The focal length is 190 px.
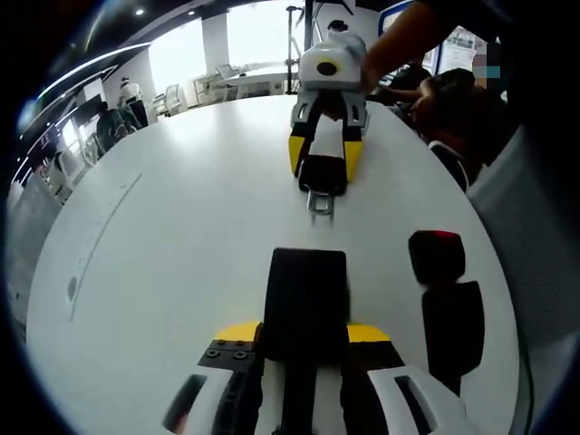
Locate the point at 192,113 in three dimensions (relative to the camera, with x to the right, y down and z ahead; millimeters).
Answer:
(-369, -405, 493)

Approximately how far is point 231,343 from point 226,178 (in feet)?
0.672

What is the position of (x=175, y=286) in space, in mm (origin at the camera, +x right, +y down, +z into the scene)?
(-111, 49, 140)

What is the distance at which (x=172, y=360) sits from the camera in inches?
3.96

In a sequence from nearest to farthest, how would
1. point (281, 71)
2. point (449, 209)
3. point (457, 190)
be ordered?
point (449, 209) → point (457, 190) → point (281, 71)

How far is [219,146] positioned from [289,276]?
281mm

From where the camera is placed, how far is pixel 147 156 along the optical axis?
31.6 centimetres

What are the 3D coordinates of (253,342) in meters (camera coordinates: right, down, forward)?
(-0.023, 0.054, 0.080)

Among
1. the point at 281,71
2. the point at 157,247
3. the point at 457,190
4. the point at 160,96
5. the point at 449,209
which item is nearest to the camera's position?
the point at 157,247

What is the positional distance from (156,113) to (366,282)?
4.588 metres

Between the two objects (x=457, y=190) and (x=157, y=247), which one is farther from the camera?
(x=457, y=190)

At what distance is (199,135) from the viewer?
33.9cm

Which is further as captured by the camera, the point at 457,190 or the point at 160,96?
the point at 160,96

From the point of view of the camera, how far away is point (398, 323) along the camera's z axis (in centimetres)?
12.0

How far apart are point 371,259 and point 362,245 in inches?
0.62

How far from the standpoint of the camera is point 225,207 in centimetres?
19.6

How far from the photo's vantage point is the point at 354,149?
0.654ft

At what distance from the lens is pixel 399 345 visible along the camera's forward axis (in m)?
0.109

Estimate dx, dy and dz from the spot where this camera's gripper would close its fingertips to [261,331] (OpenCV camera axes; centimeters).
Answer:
(-2.5, -0.2, -1.8)

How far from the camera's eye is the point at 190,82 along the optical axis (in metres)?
2.805

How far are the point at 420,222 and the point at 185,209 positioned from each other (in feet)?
0.874

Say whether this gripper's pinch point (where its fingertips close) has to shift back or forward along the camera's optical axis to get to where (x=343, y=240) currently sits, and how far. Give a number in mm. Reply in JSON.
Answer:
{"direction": "forward", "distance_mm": 52}

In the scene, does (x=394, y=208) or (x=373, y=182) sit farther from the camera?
(x=373, y=182)

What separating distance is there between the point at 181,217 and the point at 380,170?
0.841 ft

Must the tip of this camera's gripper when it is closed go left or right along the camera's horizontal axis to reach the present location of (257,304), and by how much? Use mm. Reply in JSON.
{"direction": "left", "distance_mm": 35}

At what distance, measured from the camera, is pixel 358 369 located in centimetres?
5.8

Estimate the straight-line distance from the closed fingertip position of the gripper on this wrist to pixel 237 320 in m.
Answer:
0.050
